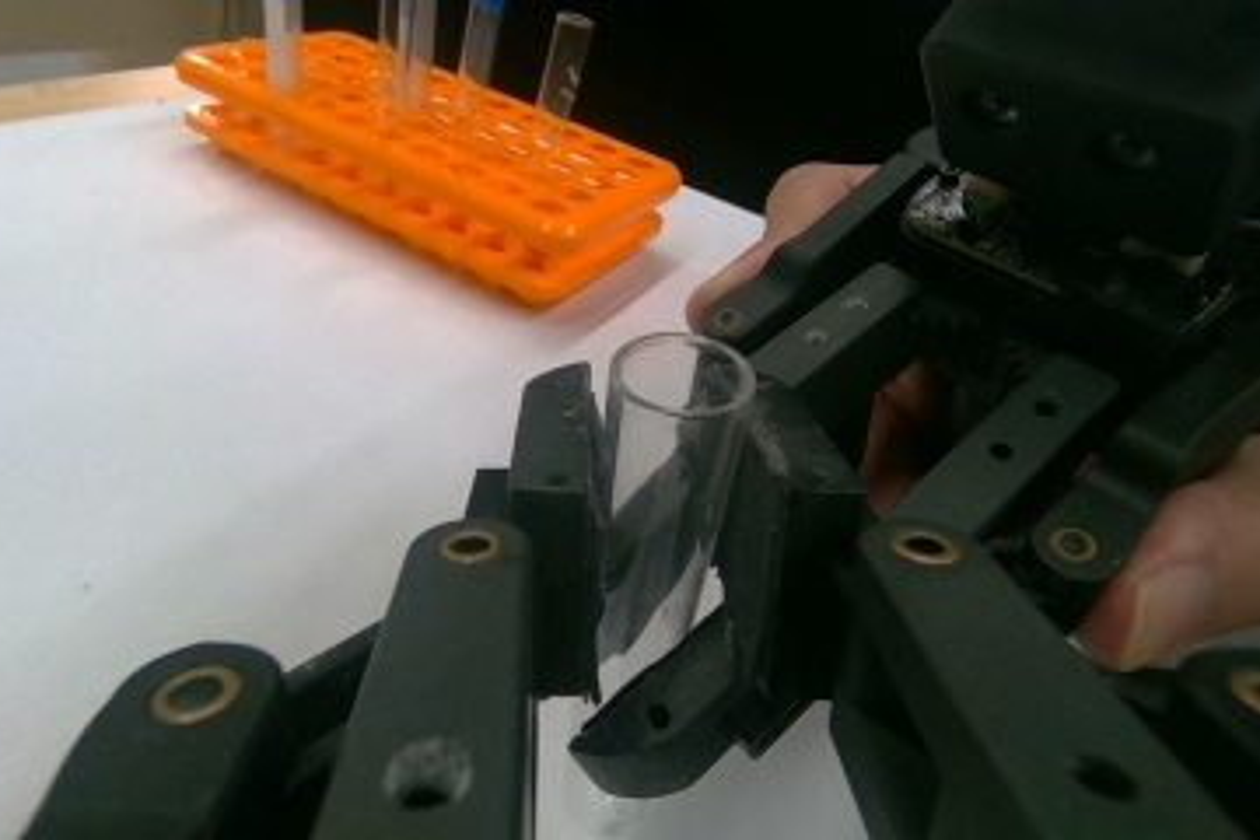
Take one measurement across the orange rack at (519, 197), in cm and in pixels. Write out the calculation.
Real size ≈ 24.6 cm
Edges: (181, 58), (633, 247)
Apparent size = sqrt((633 - 181)^2 + (247 - 58)^2) = 490 px
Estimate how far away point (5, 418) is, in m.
0.24
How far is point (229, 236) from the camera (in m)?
0.35
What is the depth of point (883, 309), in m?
0.13
